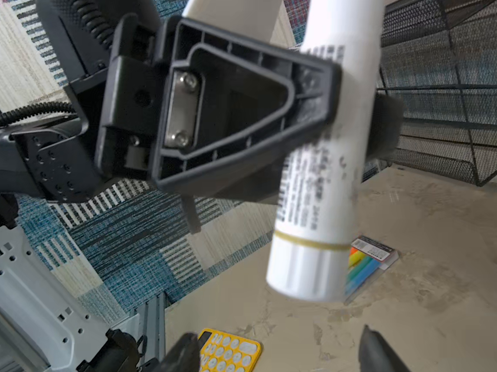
Is the white glue stick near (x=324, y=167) positioned less than 0.1 m from the arm's fingertips? True or false?
True.
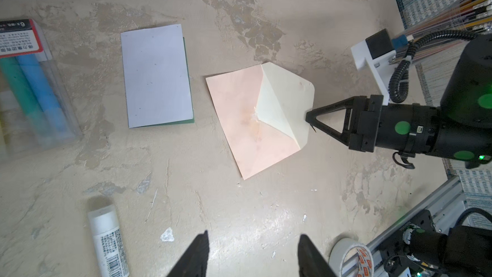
Is the paper near (x=156, y=79) positioned less than 0.2 m from the arm's fingertips? True or false?
False.
